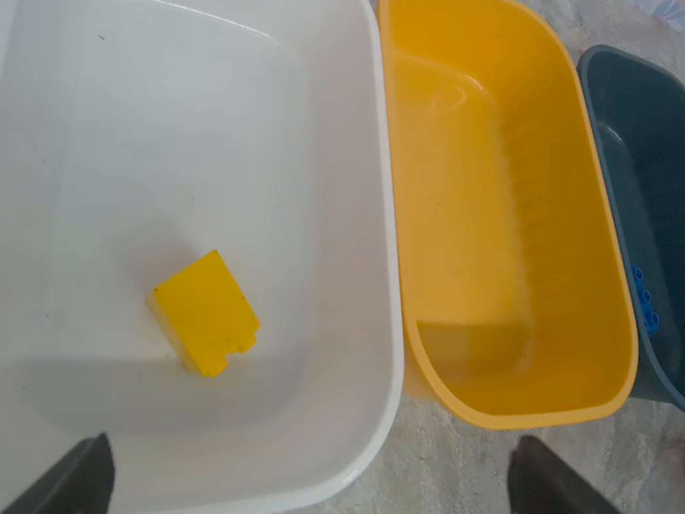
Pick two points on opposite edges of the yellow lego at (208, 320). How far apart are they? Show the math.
Physical size ≈ 3.9 cm
Edge pixels: (178, 273), (230, 354)
Apparent size = √((230 − 178)² + (354 − 273)²) = 96 px
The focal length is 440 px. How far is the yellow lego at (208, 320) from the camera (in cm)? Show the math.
Distance = focal length × physical size ÷ apparent size = 440 × 3.9 ÷ 96 = 17.9 cm
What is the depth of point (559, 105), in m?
0.306
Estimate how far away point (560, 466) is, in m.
0.080
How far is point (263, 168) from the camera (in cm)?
25.1
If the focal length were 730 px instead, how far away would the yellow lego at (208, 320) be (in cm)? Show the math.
Distance = focal length × physical size ÷ apparent size = 730 × 3.9 ÷ 96 = 29.7 cm
